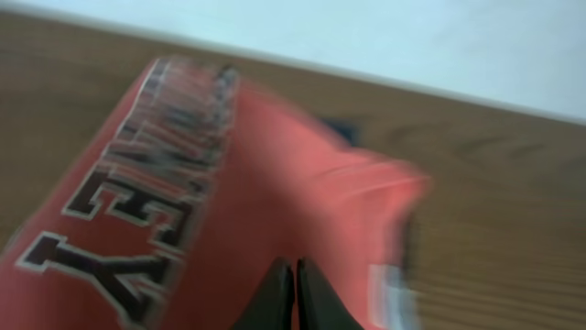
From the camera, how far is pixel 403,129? around 40.4 cm
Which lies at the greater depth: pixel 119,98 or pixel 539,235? pixel 539,235
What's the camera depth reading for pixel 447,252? around 33.3 cm
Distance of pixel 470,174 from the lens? around 39.6 cm
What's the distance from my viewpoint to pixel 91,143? around 28.5 cm
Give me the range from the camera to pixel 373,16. around 35.9 cm
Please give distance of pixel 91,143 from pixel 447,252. around 39.0 cm
